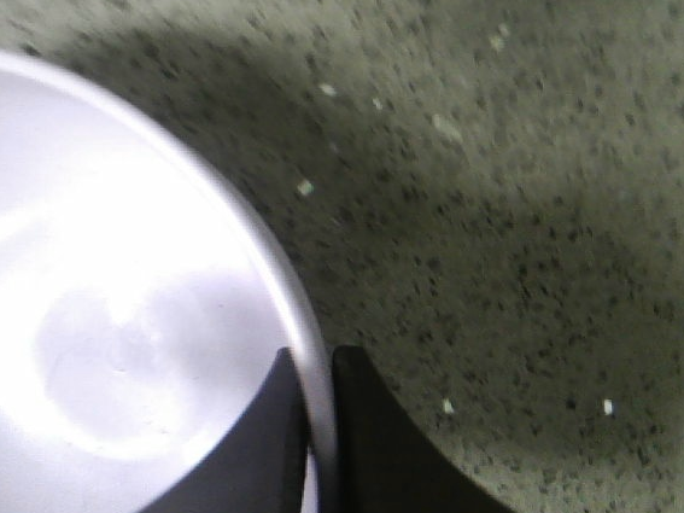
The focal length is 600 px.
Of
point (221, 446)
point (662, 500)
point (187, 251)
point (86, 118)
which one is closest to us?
point (221, 446)

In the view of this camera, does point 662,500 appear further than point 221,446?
Yes

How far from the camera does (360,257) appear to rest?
168 mm

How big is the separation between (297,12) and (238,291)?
76 millimetres

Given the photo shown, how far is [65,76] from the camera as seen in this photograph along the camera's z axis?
4.41 inches

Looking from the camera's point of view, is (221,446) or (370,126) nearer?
(221,446)

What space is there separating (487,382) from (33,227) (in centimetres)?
12.9

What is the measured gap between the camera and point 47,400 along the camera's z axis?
0.16m

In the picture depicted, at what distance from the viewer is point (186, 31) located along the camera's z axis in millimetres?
162

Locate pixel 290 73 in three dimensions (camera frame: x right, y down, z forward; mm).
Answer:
(-14, -50, 162)

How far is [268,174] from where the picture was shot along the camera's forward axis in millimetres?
166

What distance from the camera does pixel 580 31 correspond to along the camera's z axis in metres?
0.16

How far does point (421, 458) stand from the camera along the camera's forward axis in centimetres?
8.0

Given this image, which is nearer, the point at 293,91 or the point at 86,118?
the point at 86,118

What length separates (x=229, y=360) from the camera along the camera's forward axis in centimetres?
15.5

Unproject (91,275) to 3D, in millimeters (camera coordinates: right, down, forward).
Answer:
(-66, 5, 158)

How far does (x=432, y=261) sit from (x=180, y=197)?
0.07m

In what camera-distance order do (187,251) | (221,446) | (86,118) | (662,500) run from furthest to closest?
(662,500), (187,251), (86,118), (221,446)

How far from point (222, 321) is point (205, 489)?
8.5 cm

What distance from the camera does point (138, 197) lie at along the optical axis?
0.471 feet

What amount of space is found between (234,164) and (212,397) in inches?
2.50

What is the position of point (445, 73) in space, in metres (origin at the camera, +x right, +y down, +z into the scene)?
(0.028, -0.049, 0.162)

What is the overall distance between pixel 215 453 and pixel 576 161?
127 mm
